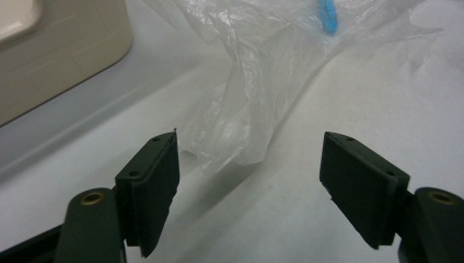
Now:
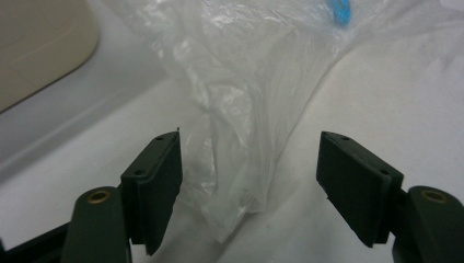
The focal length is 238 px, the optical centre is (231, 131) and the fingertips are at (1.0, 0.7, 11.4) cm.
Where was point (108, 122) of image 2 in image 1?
[138, 106]
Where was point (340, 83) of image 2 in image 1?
[329, 79]
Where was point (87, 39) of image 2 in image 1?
[125, 41]
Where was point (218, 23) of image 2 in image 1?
[232, 20]
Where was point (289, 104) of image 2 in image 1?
[286, 93]
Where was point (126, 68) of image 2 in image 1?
[154, 65]
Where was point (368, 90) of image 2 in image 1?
[352, 85]
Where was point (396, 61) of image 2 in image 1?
[375, 64]
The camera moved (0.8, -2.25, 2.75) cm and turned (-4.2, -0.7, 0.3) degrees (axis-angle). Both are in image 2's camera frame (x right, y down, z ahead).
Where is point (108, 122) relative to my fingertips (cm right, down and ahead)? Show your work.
Same point in image 1: (138, 106)
Lens distortion: small
With the camera's turn undone = (138, 106) rotated by (4.2, 0.7, -0.3) degrees = (140, 89)
Shift in y = 89 - 122 = -33 px
Pixels from centre = 89 - 131 = -42 px
Depth = (focal length · move down - pixels from centre · move ahead) / shift = (238 · (-2.25) - (-42) · 2.75) / (-33) = (-535.5 - (-115.5)) / (-33) = -420 / (-33) = 12.7 cm
Right of the camera = (x - centre x) · depth / focal length = (108 - 231) · 12.7 / 238 = -6.6 cm
Down from the camera = (y - centre y) · depth / focal length = (122 - 131) · 12.7 / 238 = -0.5 cm
From the fingertips = (right, down, depth) - fingertips = (-6.6, -0.5, 12.7) - (1.0, 0.7, 11.4) = (-7.6, -1.2, 1.3) cm
Would closing now pinch that exact spot? no
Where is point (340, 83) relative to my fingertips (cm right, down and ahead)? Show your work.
Same point in image 1: (329, 79)
Lens distortion: small
With the camera's turn undone = (329, 79) rotated by (4.2, 0.7, -0.3) degrees = (334, 60)
Shift in y = 60 - 83 = -23 px
Pixels from centre = 60 - 131 = -71 px
Depth = (focal length · move down - pixels from centre · move ahead) / shift = (238 · (-2.25) - (-71) · 2.75) / (-23) = (-535.5 - (-195.25)) / (-23) = -340.25 / (-23) = 14.8 cm
Right of the camera = (x - centre x) · depth / focal length = (340 - 231) · 14.8 / 238 = 6.8 cm
Down from the camera = (y - centre y) · depth / focal length = (83 - 131) · 14.8 / 238 = -3.0 cm
From the fingertips = (right, down, depth) - fingertips = (6.8, -3.0, 14.8) - (1.0, 0.7, 11.4) = (5.8, -3.7, 3.4) cm
Would closing now pinch that exact spot? no
